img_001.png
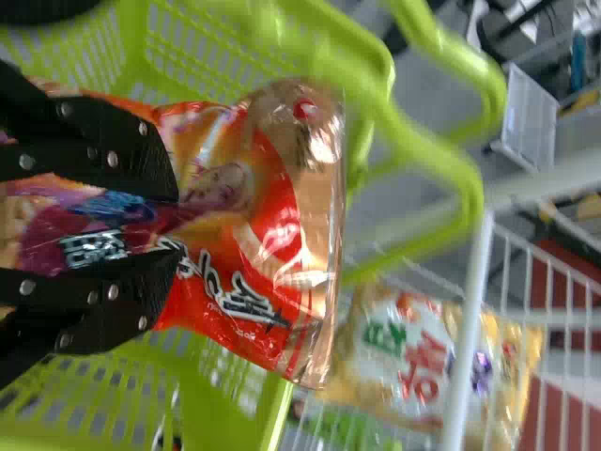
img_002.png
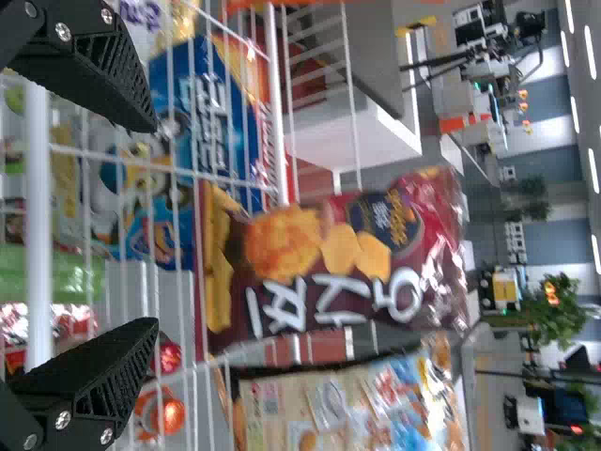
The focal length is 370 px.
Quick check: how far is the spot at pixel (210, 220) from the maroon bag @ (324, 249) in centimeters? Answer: About 10.4 centimeters
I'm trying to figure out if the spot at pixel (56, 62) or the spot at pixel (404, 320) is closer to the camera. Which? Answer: The spot at pixel (56, 62)
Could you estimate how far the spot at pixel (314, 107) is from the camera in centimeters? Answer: About 175.7 centimeters
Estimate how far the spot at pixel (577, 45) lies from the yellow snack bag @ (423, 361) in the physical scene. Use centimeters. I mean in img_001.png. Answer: About 235.6 centimeters
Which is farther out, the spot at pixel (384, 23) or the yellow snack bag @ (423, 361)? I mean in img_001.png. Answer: The spot at pixel (384, 23)
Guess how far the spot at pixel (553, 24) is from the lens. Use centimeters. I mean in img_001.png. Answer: About 216.4 centimeters
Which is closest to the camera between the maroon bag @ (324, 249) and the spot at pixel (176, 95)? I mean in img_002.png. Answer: The maroon bag @ (324, 249)
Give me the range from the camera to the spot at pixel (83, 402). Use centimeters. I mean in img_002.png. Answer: About 9.4 centimeters
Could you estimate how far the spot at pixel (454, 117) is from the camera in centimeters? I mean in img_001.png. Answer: About 171.0 centimeters
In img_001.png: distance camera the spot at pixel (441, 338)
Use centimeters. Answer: About 45.6 centimeters
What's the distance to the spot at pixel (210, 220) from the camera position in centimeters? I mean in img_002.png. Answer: About 32.5 centimeters
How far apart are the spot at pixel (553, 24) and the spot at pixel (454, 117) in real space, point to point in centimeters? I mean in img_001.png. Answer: About 112.9 centimeters
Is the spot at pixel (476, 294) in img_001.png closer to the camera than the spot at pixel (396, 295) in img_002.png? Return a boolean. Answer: True
